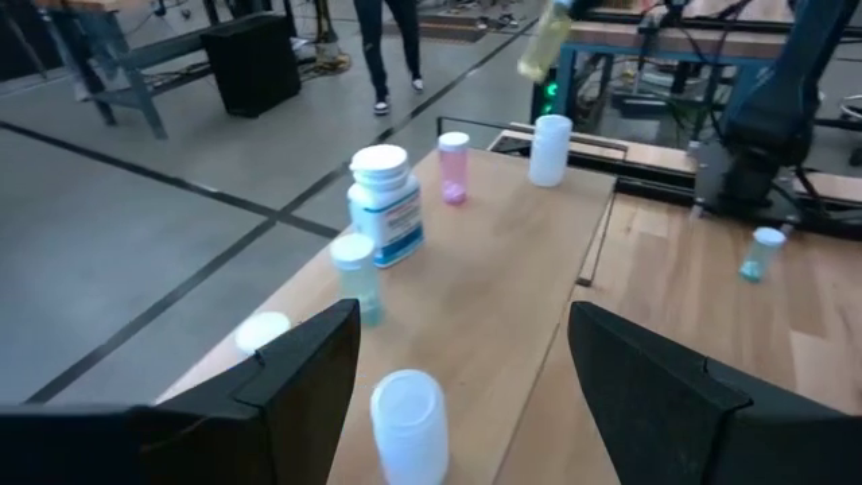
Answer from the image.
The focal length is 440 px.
Question: How far away from the viewer does the white bottle sit (millimeters)? Use a full sentence.
Answer: The scene depth at the white bottle is 180mm.

Question: With respect to the gripper, is the white bottle located on the left or on the right? Use a full sentence.
Answer: Aligning the TCP with the white bottle requires a shift to the left.

Question: In the hand cam, gripper up or down to aim squarely at the white bottle? Use a full sentence.
Answer: In the wrist camera frame, the gripper points at the white bottle by going down.

